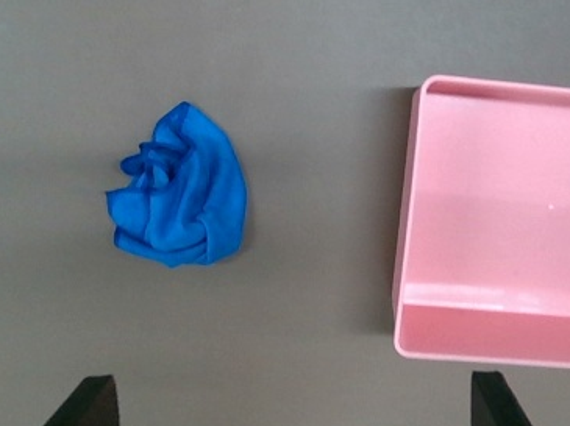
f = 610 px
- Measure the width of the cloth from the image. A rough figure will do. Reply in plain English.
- Around 134 millimeters, I'd say.
